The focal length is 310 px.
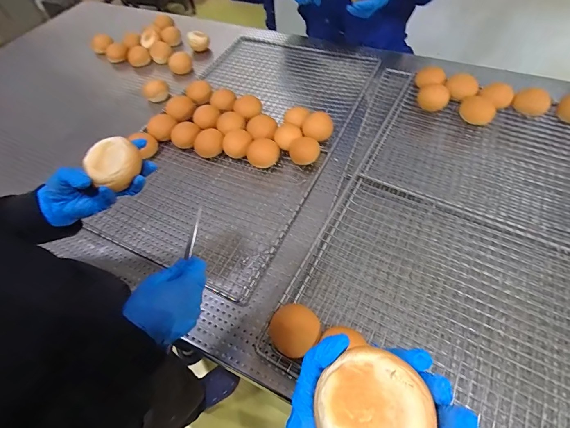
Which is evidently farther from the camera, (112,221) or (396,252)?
(112,221)

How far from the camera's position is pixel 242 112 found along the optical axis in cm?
85.6

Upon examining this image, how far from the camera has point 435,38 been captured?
1525mm

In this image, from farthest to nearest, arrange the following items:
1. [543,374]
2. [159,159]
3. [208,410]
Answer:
1. [208,410]
2. [159,159]
3. [543,374]

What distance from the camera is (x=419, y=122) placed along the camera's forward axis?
0.81m

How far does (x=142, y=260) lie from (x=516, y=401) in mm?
687

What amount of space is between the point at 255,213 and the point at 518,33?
60.60 inches

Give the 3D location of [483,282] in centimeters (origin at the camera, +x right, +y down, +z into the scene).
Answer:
(36.7, 12.7, 58.1)

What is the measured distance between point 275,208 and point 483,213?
1.431 feet

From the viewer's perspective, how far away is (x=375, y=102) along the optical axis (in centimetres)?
87.9

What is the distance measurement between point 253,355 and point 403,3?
3.612 feet

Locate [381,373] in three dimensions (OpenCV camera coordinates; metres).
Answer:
(0.062, 0.103, 0.203)

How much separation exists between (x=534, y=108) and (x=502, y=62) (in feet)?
3.12

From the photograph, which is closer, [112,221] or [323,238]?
[323,238]

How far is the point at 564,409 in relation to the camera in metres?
0.46

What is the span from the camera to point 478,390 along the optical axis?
0.48 metres

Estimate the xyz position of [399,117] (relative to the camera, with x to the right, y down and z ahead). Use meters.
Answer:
(0.295, -0.248, 0.813)

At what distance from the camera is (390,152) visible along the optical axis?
0.76 m

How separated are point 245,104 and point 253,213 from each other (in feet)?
1.13

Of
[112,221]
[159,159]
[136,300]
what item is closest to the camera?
[136,300]

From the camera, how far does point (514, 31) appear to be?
55.38 inches

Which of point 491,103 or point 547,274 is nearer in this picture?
point 547,274

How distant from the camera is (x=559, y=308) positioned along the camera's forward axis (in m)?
0.54
